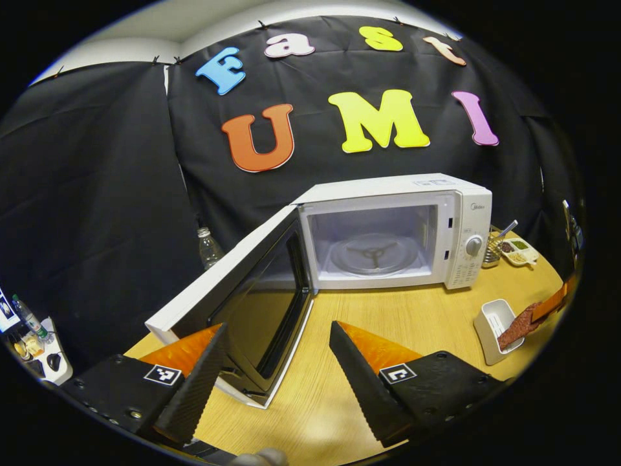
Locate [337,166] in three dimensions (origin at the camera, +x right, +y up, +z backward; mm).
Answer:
(104, 272, -705)

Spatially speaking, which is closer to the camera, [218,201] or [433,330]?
[433,330]

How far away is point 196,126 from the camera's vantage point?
0.660 meters

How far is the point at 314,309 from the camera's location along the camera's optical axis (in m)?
0.409

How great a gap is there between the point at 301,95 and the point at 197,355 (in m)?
0.861

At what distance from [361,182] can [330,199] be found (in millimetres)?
204

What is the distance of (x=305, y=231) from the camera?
408 mm

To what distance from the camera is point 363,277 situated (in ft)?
1.409

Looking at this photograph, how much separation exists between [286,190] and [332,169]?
19.0 cm

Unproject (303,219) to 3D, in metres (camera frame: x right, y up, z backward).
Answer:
(-0.014, 0.030, -0.396)

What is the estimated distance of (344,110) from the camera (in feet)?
2.066

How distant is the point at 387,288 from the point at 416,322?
0.127m

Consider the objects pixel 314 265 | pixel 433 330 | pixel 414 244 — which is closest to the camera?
pixel 433 330

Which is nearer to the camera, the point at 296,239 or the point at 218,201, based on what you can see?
the point at 296,239

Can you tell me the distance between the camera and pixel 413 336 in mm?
282

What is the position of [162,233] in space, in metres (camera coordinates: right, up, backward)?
(-0.572, -0.002, -0.657)

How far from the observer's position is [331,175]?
2.357 feet

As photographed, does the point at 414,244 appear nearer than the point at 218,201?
Yes

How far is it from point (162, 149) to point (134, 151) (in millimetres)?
127

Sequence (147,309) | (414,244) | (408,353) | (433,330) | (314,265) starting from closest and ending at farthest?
(408,353), (433,330), (314,265), (414,244), (147,309)

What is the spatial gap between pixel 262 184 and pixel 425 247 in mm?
604

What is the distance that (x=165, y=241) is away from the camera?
0.670 metres

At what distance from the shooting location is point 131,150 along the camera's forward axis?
504 millimetres
